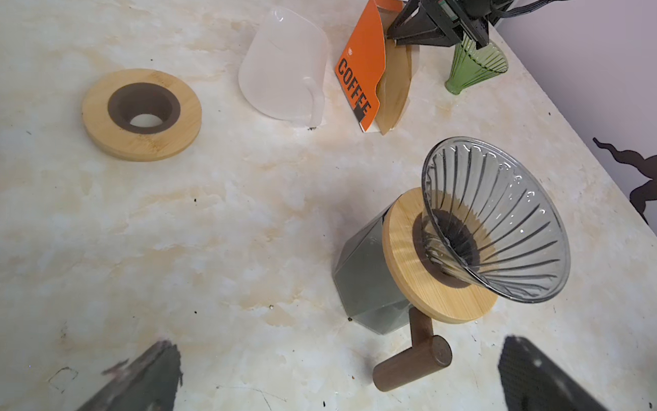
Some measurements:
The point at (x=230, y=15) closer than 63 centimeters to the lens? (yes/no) Yes.
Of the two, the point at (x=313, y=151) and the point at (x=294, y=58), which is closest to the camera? The point at (x=294, y=58).
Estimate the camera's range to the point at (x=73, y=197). ~29.2 centimeters.
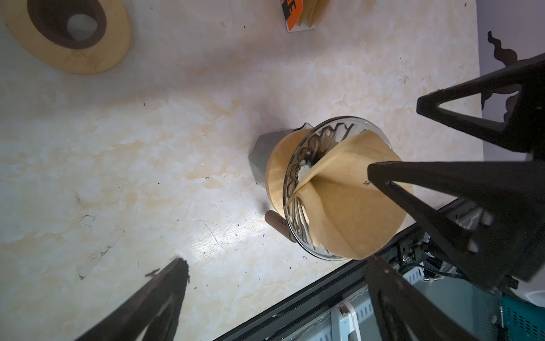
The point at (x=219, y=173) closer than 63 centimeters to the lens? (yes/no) Yes.
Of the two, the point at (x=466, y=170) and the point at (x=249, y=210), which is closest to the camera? The point at (x=466, y=170).
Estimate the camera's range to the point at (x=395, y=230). ~15.1 centimeters.
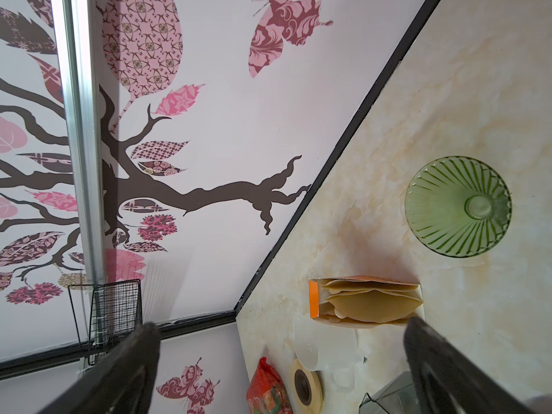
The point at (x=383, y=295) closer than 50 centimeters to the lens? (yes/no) Yes.
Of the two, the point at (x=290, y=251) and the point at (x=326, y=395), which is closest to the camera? The point at (x=326, y=395).
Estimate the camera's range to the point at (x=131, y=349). ~8.3 centimeters.
